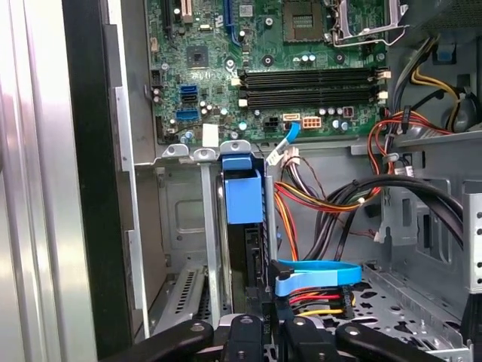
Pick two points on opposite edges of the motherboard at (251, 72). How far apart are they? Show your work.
Real size: about 24.1 cm
Opposite edges: (151, 72), (386, 72)
Size in pixels = 386 - 151 = 235 px
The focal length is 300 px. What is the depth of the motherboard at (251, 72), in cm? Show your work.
Depth = focal length * real size / size in pixels = 300 * 24.1 / 235 = 30.8 cm
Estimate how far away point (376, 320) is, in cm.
23.5
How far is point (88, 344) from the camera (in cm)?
34.4
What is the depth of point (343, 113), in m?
0.32
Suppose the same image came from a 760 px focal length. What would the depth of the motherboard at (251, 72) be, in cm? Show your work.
Depth = focal length * real size / size in pixels = 760 * 24.1 / 235 = 77.9 cm
